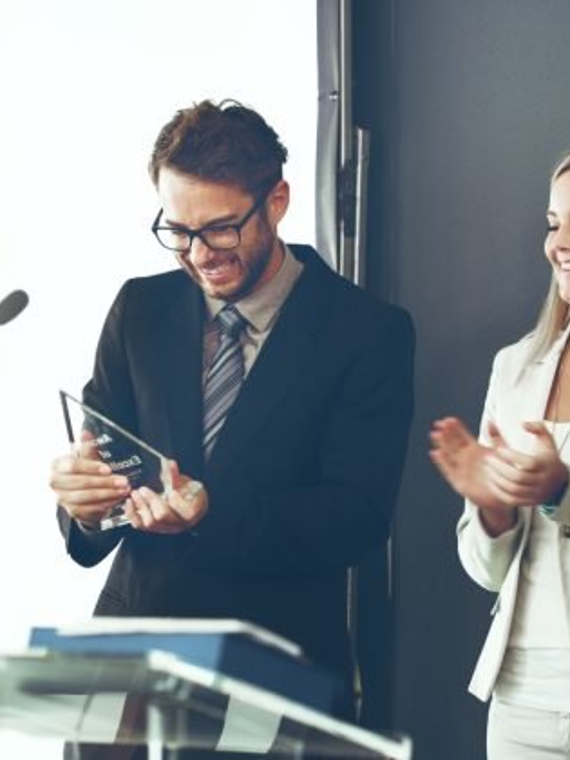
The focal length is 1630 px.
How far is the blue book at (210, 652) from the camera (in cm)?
180.0
